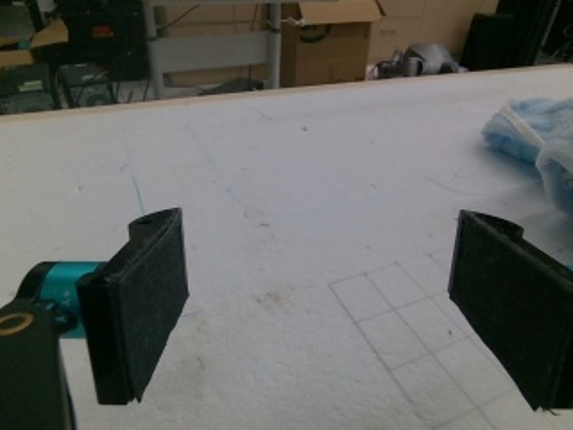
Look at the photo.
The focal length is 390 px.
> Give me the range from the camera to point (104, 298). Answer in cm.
6.4
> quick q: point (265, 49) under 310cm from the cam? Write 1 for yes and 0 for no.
1
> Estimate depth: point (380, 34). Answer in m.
2.540
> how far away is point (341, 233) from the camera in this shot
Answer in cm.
21.2
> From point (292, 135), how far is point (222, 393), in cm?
23.0
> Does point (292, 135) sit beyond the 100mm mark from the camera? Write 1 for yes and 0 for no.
1
